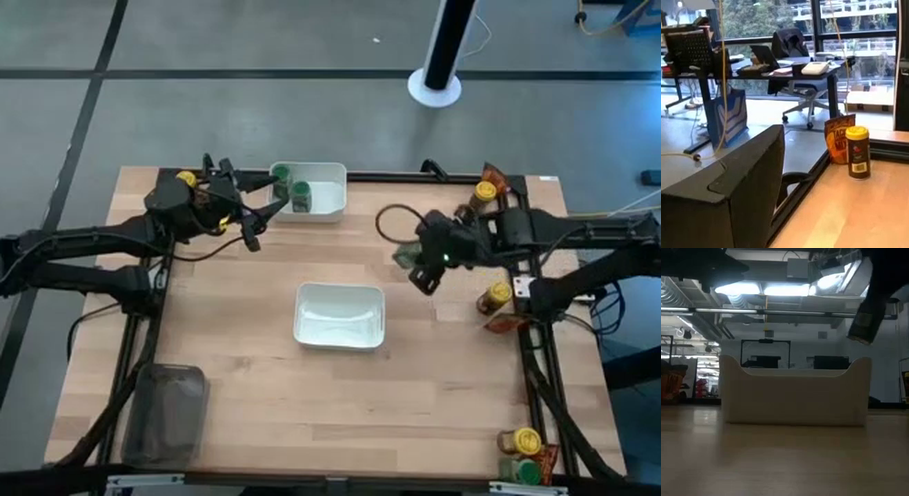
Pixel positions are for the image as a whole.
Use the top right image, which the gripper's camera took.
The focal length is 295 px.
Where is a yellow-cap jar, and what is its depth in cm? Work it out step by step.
Location: (856, 152)
Opposite edges: (857, 125), (859, 178)
Size in pixels = √((859 − 857)² + (178 − 125)²) = 53 px
True size ≈ 11.5 cm
Distance = focal length × true size / size in pixels = 295 × 11.5 / 53 = 64.0 cm
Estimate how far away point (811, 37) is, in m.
3.60
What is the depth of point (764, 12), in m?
3.64
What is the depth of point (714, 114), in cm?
283.7
